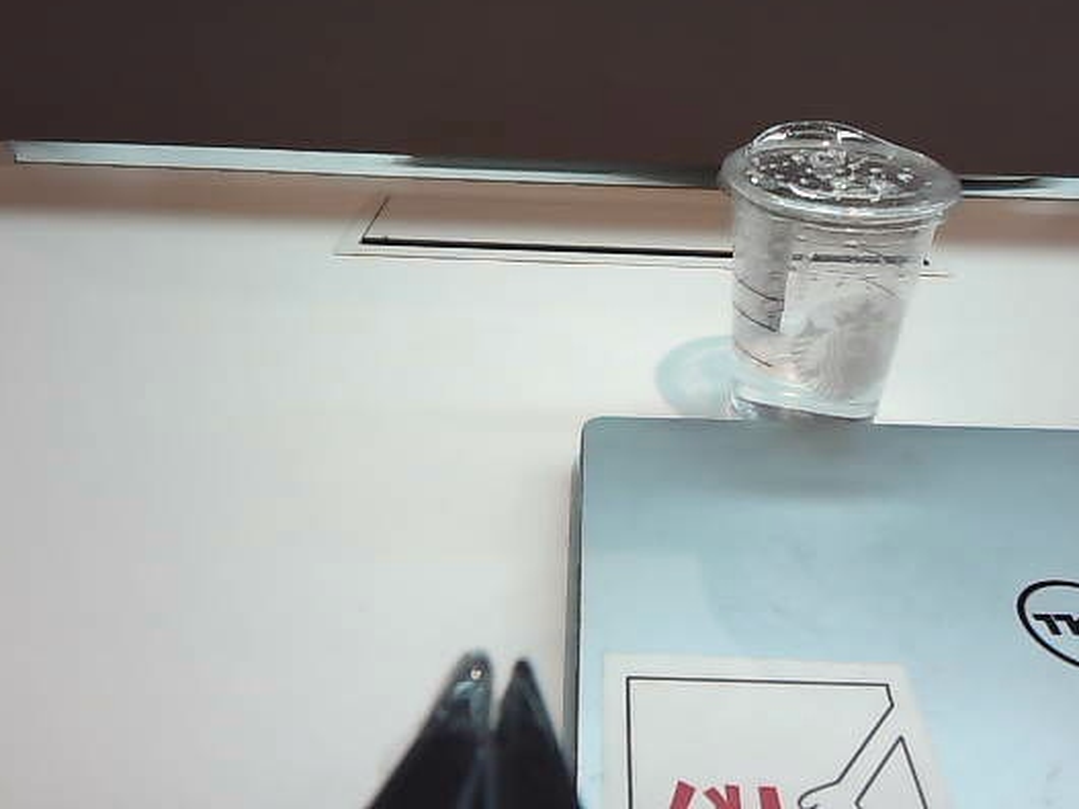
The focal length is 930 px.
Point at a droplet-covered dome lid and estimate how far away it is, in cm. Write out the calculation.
Pixel: (813, 173)
Opposite edges: (724, 164), (956, 181)
Span in pixels = √((956 - 724)² + (181 - 164)²) = 233 px
Physical span ≈ 9.1 cm
Depth = focal length × physical span / span in pixels = 930 × 9.1 / 233 = 36.3 cm
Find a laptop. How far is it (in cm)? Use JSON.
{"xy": [1037, 572], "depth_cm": 32.1}
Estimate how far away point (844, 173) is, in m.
0.37
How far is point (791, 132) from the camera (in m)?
0.41
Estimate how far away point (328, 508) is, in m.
0.37
